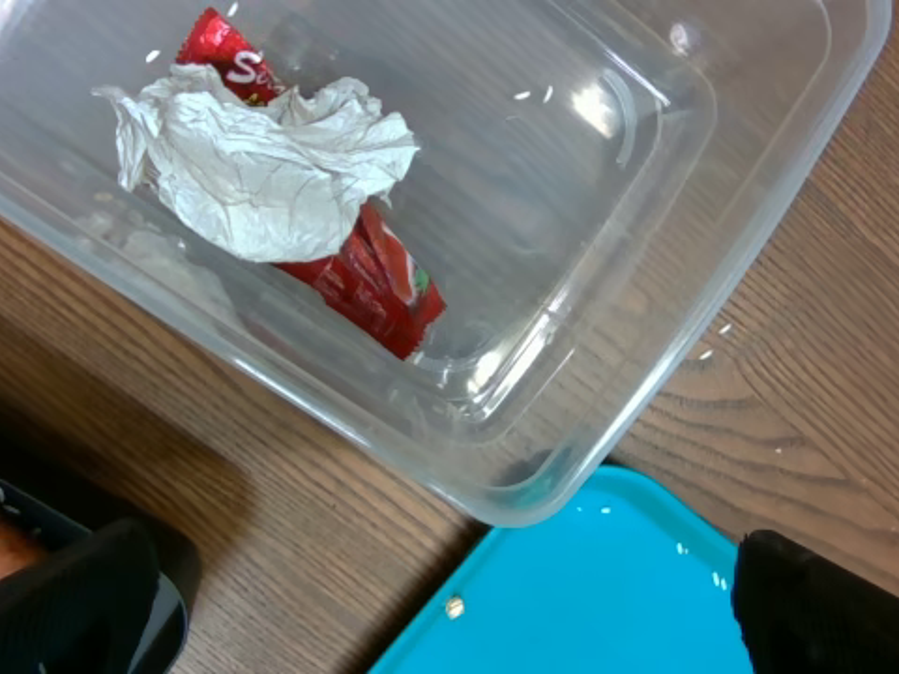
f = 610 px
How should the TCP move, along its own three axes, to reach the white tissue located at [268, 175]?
Measured from the fingertips in the gripper frame, the white tissue located at [268, 175] lies 5.9 cm to the left, 3.3 cm up and 13.2 cm forward.
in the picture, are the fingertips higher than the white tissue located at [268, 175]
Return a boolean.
False.
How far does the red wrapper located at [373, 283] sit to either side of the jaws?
The lateral offset of the red wrapper located at [373, 283] from the gripper fingertips is 2.7 cm to the left.
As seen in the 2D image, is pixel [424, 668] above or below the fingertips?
In the 2D image, pixel [424, 668] is below the fingertips.
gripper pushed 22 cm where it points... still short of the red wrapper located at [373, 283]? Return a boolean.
False
